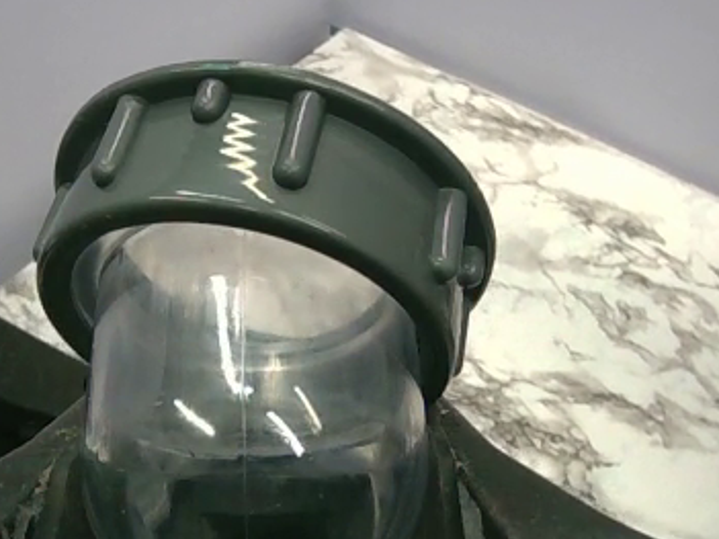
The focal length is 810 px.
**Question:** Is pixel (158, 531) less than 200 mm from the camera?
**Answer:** Yes.

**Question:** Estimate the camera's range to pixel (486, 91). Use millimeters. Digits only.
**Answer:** 863

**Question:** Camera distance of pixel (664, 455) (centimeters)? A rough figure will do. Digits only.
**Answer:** 60

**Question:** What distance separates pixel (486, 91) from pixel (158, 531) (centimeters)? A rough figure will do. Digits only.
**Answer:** 82

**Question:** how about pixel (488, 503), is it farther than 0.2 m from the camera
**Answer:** No.

